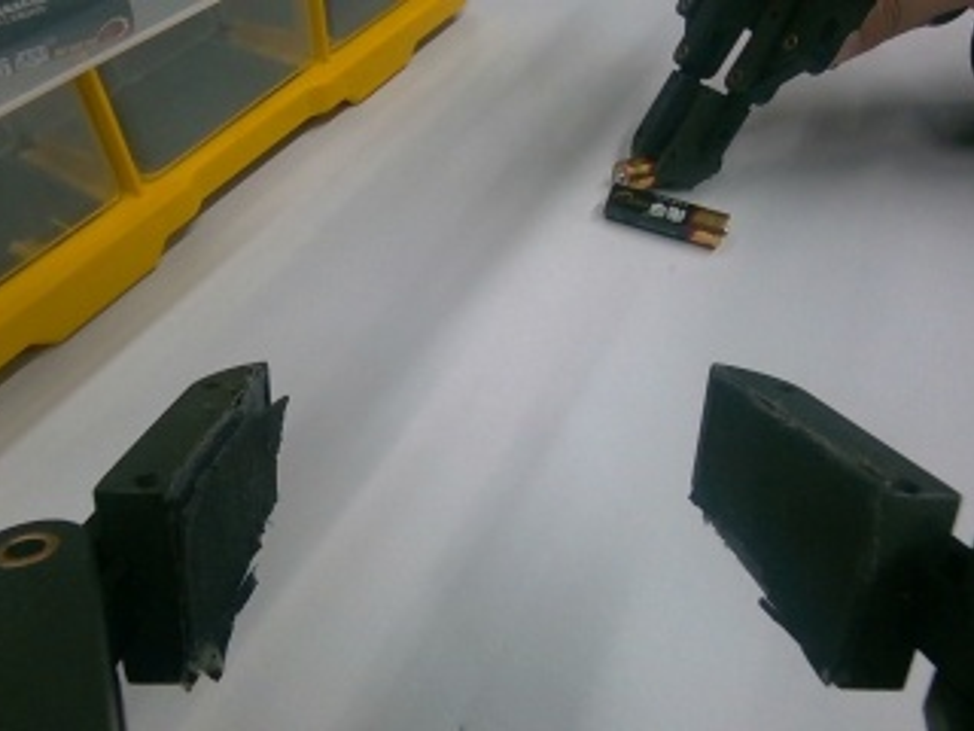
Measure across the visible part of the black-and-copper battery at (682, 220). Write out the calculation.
Physical size ~ 4.7 cm
Edges: (611, 199), (724, 233)
Apparent size = sqrt((724 - 611)**2 + (233 - 199)**2) = 118 px
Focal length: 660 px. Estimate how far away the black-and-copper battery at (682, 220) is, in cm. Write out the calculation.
Depth = focal length * physical size / apparent size = 660 * 4.7 / 118 = 26.3 cm
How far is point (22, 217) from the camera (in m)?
0.220
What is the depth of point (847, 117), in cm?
33.6
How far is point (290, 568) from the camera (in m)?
0.188
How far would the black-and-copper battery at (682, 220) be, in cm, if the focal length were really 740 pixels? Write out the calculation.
Depth = focal length * physical size / apparent size = 740 * 4.7 / 118 = 29.5 cm
